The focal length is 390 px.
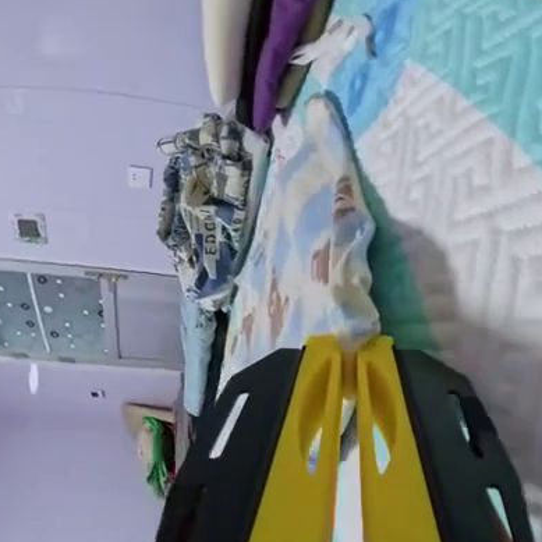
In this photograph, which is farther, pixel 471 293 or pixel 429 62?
pixel 429 62

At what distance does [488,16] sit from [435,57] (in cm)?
4.2

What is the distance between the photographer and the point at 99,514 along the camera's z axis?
2.247m

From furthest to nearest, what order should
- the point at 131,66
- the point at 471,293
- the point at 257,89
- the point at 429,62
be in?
the point at 131,66 → the point at 257,89 → the point at 429,62 → the point at 471,293

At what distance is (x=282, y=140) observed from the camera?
1.755 feet

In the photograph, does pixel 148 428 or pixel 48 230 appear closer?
pixel 48 230

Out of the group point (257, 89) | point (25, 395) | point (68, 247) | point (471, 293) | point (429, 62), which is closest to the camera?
point (471, 293)

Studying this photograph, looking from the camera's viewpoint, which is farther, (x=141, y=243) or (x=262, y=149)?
(x=141, y=243)

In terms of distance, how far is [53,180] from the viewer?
1515 millimetres

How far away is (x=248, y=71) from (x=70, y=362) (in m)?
2.246

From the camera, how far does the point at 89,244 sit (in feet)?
5.733

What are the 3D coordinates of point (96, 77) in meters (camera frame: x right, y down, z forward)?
(-0.643, -0.704, 1.307)

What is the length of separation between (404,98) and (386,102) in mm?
26

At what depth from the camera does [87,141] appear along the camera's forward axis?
144.5 cm

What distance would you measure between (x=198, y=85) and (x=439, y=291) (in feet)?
4.801

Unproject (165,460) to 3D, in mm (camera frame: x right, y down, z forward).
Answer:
(-730, 1185, 2340)

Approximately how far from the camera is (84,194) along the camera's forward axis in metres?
1.582

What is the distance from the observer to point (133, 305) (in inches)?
80.46

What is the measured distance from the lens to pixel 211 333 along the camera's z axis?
30.89 inches

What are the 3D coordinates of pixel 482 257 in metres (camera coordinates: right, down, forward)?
(0.076, -0.007, 0.130)

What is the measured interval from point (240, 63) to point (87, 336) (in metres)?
2.006

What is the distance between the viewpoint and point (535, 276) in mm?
103

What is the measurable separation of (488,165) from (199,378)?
2.635 feet
